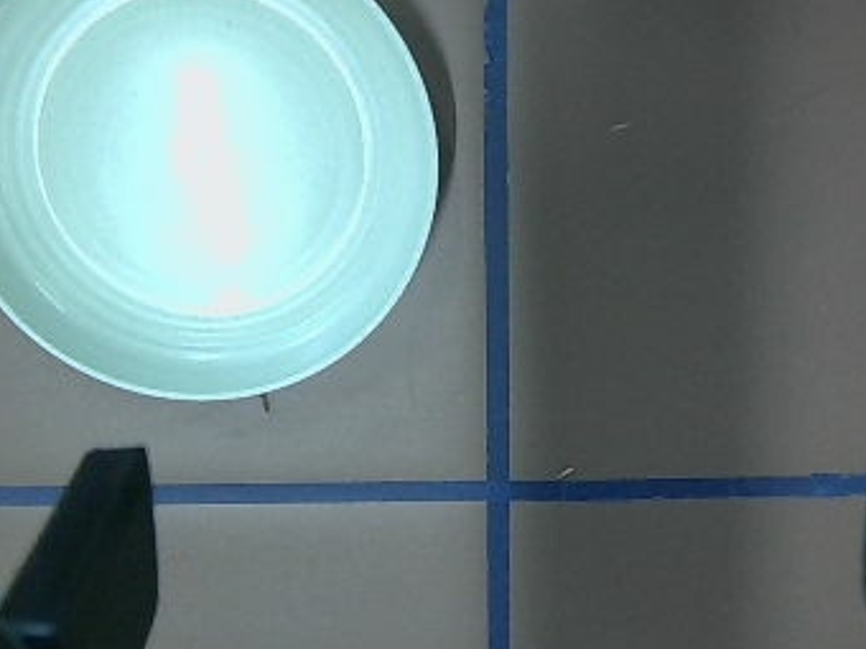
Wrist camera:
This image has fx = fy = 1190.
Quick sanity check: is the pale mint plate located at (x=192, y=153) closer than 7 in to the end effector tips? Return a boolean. false
